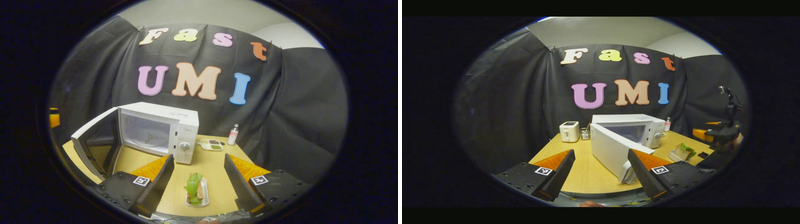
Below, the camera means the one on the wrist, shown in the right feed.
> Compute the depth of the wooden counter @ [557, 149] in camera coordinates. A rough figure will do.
565 mm
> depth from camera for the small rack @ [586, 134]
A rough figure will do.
784 mm
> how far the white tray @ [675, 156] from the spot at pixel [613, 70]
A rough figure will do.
891 mm
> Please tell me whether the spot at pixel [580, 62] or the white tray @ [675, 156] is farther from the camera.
The spot at pixel [580, 62]
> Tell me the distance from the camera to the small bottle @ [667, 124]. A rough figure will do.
805 mm
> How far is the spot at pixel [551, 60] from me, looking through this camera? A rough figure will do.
794 mm
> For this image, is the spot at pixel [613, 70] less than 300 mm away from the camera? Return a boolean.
False
